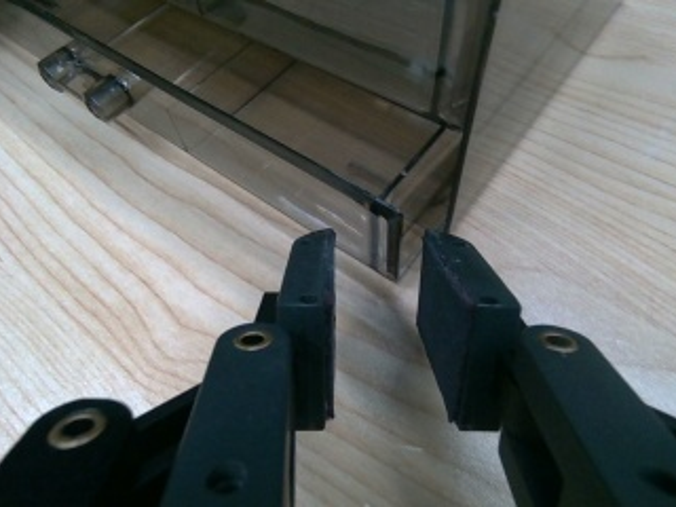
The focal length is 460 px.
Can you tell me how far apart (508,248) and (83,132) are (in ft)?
0.478

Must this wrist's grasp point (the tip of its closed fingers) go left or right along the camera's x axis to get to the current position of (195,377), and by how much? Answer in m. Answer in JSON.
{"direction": "left", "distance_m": 0.045}

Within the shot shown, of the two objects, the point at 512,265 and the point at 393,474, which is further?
the point at 512,265

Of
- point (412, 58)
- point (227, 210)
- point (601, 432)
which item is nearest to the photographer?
point (601, 432)

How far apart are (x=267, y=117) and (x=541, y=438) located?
0.128m

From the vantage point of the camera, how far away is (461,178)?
102 mm

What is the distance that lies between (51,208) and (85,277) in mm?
32

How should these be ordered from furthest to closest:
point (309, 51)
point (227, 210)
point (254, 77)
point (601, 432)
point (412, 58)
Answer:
point (254, 77) → point (227, 210) → point (309, 51) → point (412, 58) → point (601, 432)

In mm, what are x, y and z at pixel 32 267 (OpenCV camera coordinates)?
(-89, 4, 134)

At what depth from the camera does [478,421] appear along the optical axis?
0.076m

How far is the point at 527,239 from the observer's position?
0.407 ft

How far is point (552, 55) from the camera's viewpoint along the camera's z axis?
12.0 cm

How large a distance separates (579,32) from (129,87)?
13.2 centimetres

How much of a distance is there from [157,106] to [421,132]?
7.9 cm

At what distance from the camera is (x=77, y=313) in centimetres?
12.5

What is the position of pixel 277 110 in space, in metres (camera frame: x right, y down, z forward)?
(-0.020, -0.048, 0.156)

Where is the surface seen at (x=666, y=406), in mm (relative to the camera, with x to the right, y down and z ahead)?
(73, 34, 100)

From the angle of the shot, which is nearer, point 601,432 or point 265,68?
point 601,432

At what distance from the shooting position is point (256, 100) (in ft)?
0.522

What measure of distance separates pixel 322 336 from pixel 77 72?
5.06 inches

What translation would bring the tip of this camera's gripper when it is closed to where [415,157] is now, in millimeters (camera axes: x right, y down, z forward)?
(14, -36, 27)

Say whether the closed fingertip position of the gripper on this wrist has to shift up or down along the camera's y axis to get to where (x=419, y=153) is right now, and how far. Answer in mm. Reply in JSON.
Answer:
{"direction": "up", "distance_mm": 37}

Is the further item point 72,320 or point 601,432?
point 72,320

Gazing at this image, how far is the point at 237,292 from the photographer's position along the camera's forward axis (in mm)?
124

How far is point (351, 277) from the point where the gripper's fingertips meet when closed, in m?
0.012

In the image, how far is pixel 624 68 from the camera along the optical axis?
153 mm

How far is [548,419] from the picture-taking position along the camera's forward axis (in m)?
0.056
